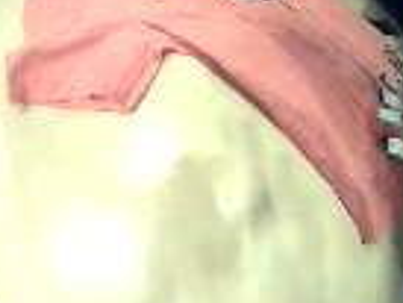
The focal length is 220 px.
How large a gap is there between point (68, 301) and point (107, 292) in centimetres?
5.2

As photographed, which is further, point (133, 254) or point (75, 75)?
point (75, 75)

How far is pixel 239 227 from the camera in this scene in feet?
0.737

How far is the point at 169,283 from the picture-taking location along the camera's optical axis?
0.201 meters

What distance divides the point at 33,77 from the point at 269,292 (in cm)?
34.7

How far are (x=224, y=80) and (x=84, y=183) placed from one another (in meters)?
0.182

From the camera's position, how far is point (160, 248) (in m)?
0.207

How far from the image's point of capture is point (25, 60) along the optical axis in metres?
0.210

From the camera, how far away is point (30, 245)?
183mm

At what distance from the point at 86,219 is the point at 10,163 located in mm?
123

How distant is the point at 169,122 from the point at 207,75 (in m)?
0.067

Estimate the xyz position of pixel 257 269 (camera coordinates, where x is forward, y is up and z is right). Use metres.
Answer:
(0.220, -0.109, 0.065)

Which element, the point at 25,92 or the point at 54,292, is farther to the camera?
the point at 25,92

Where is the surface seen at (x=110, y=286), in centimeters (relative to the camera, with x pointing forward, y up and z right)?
(18.9, -13.8, -8.6)

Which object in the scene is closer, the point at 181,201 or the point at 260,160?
the point at 181,201

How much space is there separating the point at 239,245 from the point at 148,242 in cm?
9.1

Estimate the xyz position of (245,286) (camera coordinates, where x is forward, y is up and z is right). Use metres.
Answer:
(0.214, -0.128, 0.056)

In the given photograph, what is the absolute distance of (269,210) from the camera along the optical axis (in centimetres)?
23.3

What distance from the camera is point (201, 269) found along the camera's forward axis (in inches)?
8.24

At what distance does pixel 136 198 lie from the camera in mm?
214

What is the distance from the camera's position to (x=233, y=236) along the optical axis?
0.222 meters
